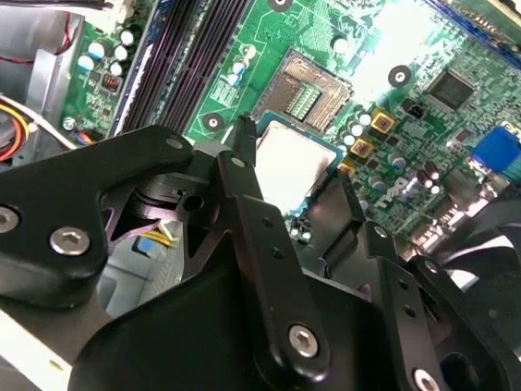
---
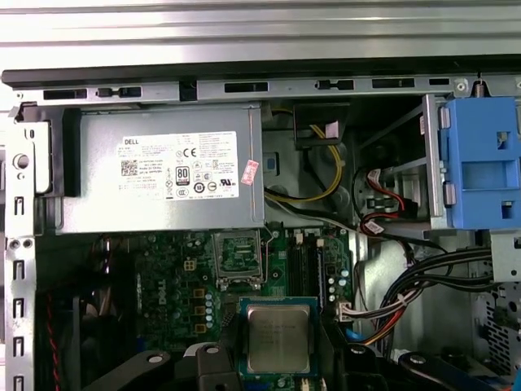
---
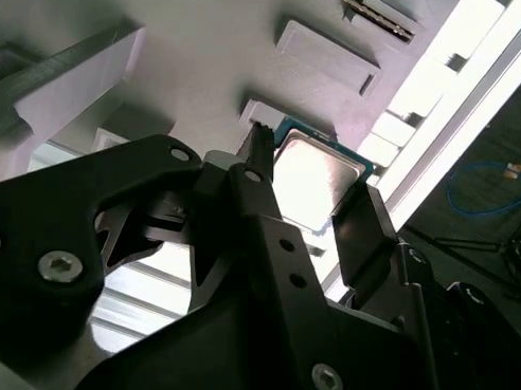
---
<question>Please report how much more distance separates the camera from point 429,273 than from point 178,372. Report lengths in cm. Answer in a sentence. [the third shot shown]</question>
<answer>It's 5.2 cm deeper.</answer>
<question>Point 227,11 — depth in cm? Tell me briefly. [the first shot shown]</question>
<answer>About 17.6 cm from the camera.</answer>
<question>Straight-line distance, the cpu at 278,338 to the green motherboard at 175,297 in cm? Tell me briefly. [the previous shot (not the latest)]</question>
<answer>Somewhere around 21.1 cm.</answer>
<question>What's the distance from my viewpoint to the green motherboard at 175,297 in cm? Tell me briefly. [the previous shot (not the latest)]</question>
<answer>Around 33.6 cm.</answer>
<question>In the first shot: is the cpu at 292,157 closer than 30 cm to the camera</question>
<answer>Yep.</answer>
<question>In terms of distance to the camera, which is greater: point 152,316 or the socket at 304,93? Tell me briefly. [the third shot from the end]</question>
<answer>Probably the socket at 304,93.</answer>
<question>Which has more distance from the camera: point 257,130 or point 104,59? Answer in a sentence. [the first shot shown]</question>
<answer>My answer is point 104,59.</answer>
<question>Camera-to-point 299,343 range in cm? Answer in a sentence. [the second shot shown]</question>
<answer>The depth is 15.2 cm.</answer>
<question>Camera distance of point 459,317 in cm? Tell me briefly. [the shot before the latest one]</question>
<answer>About 36.5 cm from the camera.</answer>
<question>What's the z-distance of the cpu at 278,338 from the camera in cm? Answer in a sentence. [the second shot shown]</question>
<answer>Its depth is about 15.3 cm.</answer>
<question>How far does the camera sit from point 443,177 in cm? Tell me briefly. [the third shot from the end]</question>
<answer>Roughly 22.8 cm.</answer>
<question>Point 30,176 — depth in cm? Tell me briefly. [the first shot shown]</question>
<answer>About 7.4 cm.</answer>
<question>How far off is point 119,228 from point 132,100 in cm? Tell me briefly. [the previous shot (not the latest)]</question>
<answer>Estimated: 8.1 cm.</answer>
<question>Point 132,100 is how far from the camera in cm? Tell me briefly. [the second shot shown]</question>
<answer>Looks like 19.9 cm.</answer>
